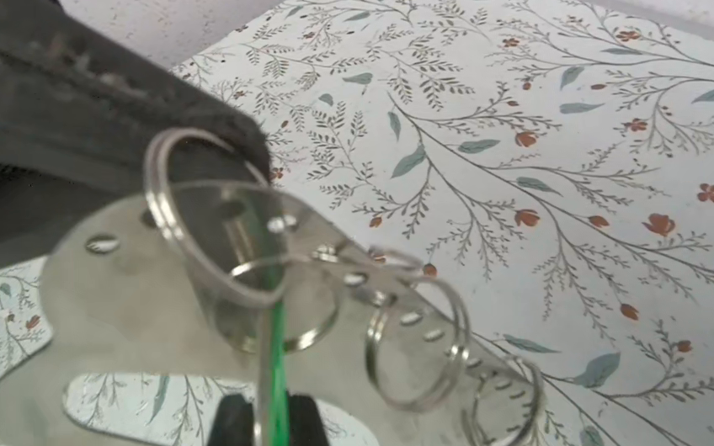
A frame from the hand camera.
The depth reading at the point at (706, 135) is 423 millimetres.
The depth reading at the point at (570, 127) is 453 millimetres.
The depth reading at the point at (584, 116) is 458 millimetres.
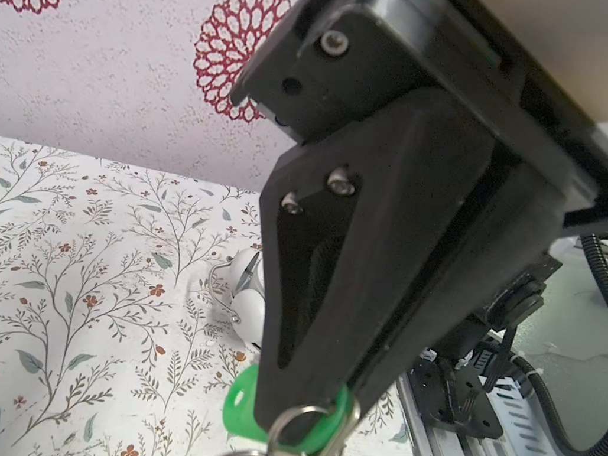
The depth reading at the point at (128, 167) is 600 millimetres.
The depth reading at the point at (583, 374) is 548 millimetres.
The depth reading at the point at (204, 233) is 532 millimetres.
